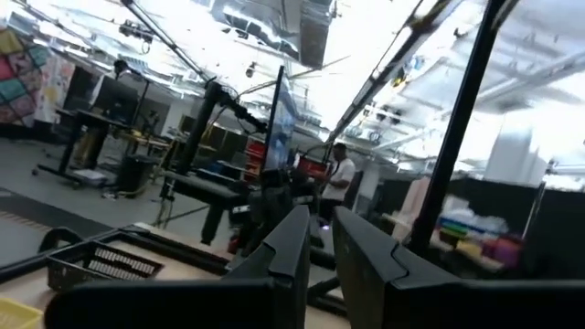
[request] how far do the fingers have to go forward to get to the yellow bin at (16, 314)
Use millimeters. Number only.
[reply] 159
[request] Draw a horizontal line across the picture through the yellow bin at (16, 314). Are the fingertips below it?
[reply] no
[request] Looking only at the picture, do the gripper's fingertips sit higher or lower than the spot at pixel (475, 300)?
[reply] higher
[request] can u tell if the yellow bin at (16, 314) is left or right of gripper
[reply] left
